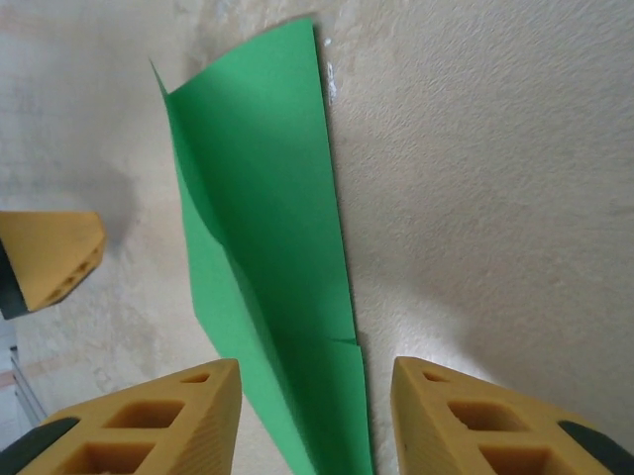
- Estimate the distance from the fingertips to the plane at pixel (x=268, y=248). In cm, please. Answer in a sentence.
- The plane at pixel (x=268, y=248) is located 5.9 centimetres from the end effector's fingertips.
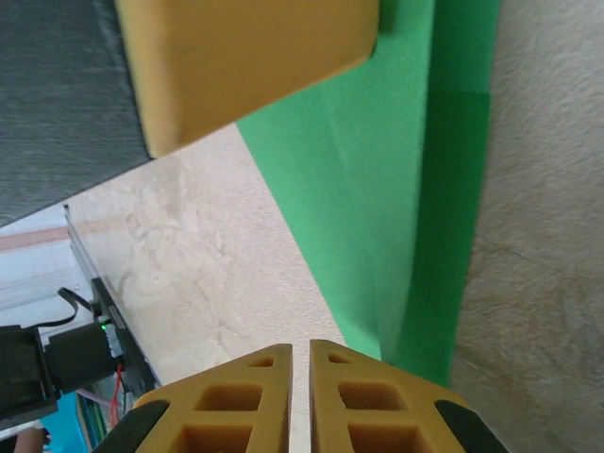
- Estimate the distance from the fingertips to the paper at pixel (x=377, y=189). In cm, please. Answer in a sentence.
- The paper at pixel (x=377, y=189) is located 4.6 centimetres from the end effector's fingertips.
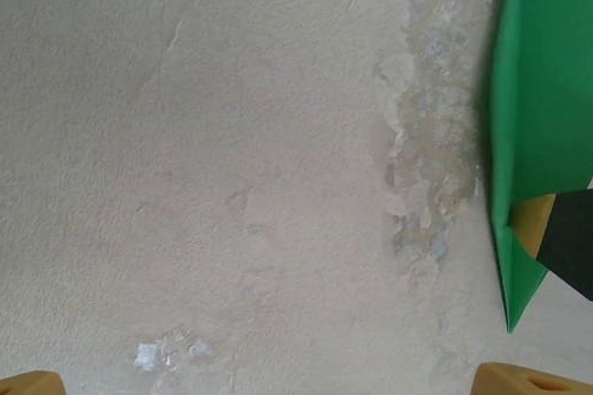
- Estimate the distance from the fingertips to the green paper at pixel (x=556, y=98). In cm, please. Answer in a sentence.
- The green paper at pixel (x=556, y=98) is located 25.4 centimetres from the end effector's fingertips.
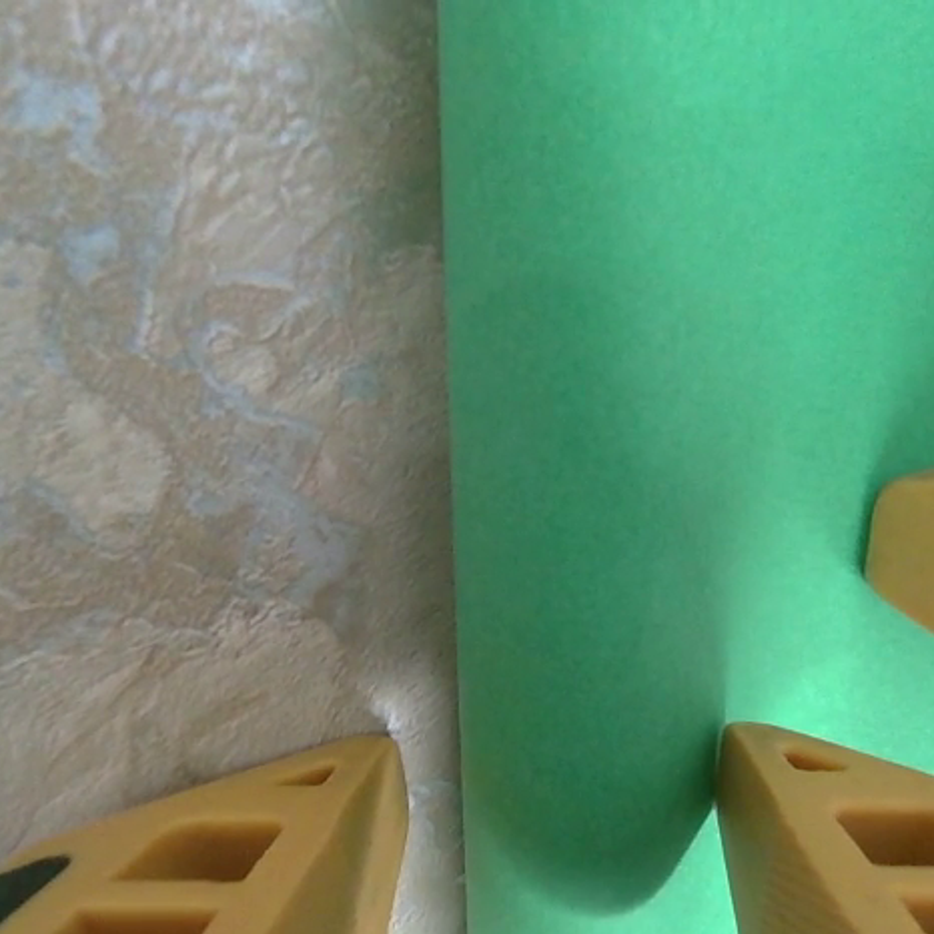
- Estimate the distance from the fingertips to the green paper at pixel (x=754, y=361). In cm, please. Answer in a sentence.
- The green paper at pixel (x=754, y=361) is located 5.2 centimetres from the end effector's fingertips.
